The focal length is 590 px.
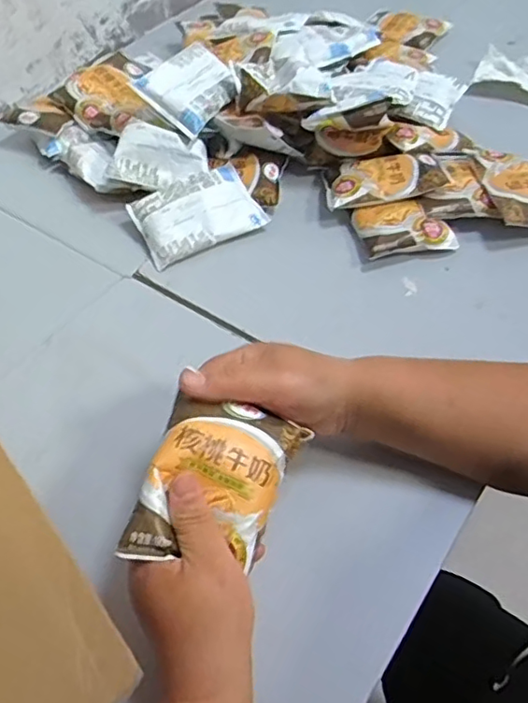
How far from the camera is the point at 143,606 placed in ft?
1.098

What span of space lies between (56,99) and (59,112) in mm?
23

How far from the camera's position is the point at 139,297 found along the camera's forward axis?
0.597m

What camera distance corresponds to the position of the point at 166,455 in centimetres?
36.8

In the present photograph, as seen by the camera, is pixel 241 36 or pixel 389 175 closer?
pixel 389 175

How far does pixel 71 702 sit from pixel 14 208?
1.929 ft

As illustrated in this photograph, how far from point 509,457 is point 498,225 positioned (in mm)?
291

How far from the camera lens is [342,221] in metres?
0.643

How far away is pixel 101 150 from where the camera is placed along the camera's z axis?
28.62 inches

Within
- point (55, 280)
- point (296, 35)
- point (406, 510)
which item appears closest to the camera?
point (406, 510)

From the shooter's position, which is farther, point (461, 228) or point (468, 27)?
point (468, 27)

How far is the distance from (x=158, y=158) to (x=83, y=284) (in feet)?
0.564

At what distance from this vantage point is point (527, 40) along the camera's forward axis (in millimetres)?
1199

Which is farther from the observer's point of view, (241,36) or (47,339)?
(241,36)

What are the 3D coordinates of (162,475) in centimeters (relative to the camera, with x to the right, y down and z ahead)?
(-6.3, 7.6, 36.2)

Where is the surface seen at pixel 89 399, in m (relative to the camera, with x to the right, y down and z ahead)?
(-0.154, 0.042, 0.519)

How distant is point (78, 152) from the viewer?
0.723 metres

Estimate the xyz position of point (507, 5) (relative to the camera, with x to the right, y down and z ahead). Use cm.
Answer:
(47.2, -67.0, 112.4)

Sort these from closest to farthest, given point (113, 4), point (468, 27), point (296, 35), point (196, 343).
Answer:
1. point (196, 343)
2. point (296, 35)
3. point (113, 4)
4. point (468, 27)

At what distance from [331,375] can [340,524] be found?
11.8cm

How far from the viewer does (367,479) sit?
1.496ft

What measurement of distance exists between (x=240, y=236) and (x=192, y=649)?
0.429m

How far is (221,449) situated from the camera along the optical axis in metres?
0.374
